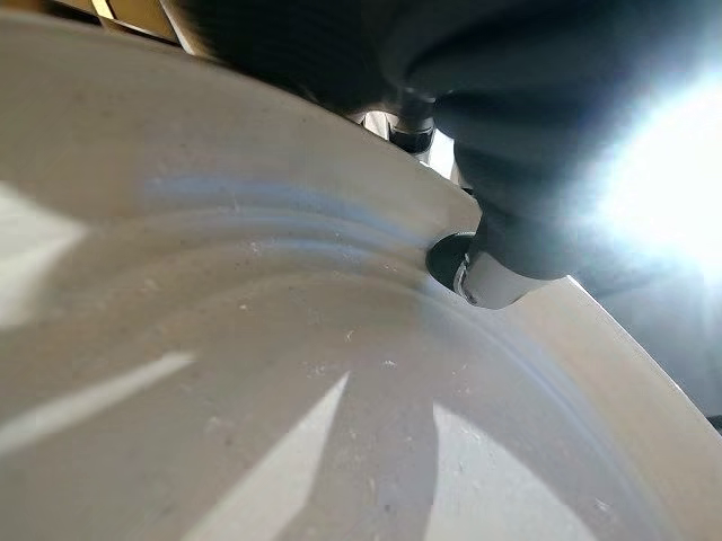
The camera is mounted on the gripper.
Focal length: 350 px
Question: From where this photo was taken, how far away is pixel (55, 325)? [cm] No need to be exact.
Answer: Around 7 centimeters.

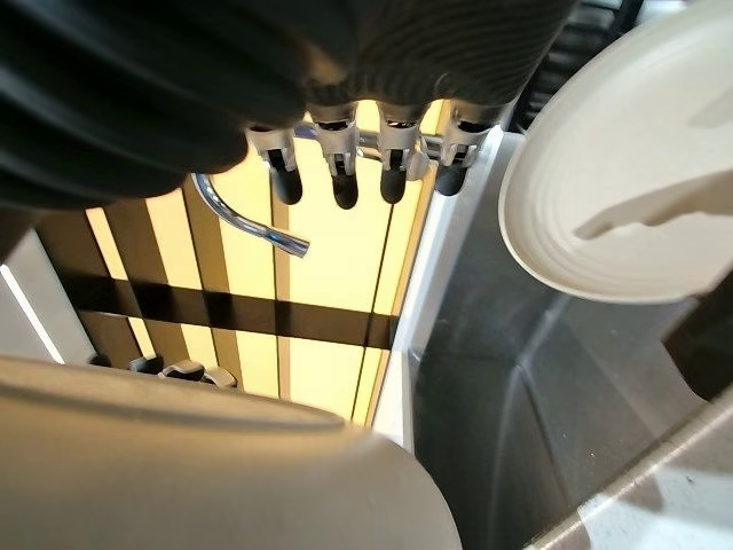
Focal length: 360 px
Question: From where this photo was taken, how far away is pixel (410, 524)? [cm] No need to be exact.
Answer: Around 15 centimeters.

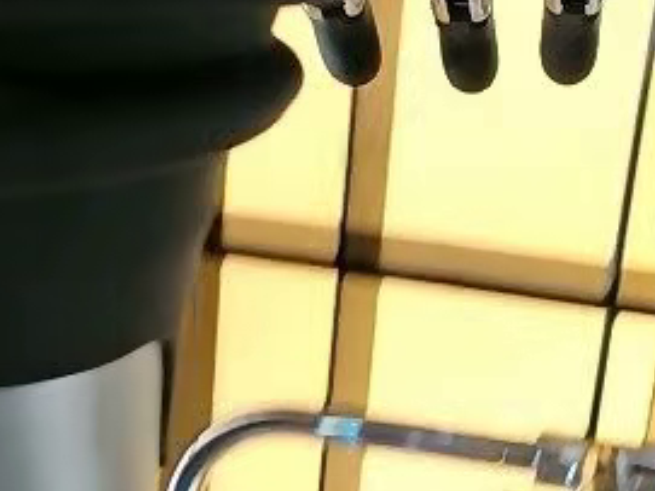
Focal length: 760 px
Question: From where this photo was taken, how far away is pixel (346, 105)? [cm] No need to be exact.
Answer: Around 61 centimeters.

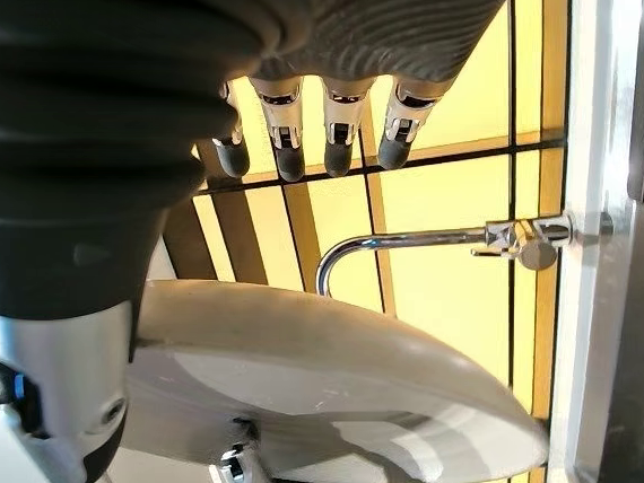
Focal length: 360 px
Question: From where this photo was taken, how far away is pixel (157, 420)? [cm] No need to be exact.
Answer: Around 19 centimeters.

